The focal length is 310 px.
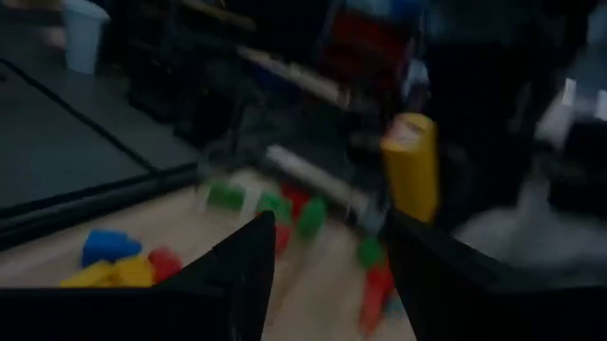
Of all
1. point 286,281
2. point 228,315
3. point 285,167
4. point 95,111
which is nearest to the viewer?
point 228,315

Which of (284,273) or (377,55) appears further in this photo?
(377,55)

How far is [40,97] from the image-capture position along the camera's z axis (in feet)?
7.715

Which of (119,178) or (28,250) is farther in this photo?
(119,178)

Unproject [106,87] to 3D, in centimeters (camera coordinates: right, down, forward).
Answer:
(-195.3, -84.2, 298.5)

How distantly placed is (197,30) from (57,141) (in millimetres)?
2021

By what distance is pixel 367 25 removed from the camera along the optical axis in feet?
12.264

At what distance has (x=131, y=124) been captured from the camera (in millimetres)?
2524

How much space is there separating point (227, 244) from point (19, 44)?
4373 mm

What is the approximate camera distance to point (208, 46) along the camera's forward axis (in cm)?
335.9

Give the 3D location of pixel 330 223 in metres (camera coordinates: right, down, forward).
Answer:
(0.053, 0.106, 0.653)

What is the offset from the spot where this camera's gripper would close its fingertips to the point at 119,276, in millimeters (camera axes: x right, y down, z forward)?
(-214, 93, 222)

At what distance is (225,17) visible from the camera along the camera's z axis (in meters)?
3.397

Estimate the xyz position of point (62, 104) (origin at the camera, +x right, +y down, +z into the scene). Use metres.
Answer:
(-1.922, -0.542, 2.397)

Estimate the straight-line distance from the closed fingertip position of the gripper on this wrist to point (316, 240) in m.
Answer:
0.483

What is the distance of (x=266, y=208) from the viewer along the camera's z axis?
1.828 ft

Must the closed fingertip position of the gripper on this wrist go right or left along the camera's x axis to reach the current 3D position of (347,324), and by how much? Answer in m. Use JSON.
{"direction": "right", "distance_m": 0.049}

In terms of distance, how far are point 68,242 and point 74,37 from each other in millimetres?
3462

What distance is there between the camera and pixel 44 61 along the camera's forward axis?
9.701ft

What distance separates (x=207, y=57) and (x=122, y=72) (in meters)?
1.020

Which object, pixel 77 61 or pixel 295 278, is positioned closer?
pixel 295 278

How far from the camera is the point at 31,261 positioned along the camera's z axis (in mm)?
338

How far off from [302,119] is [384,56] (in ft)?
4.266

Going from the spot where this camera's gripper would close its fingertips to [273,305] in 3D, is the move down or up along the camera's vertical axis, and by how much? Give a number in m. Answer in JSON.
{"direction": "down", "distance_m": 0.159}

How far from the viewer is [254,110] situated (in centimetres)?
386.2

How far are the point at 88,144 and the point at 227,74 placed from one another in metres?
1.866

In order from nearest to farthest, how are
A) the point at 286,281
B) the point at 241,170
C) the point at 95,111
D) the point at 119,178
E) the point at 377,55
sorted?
the point at 286,281 → the point at 241,170 → the point at 119,178 → the point at 95,111 → the point at 377,55
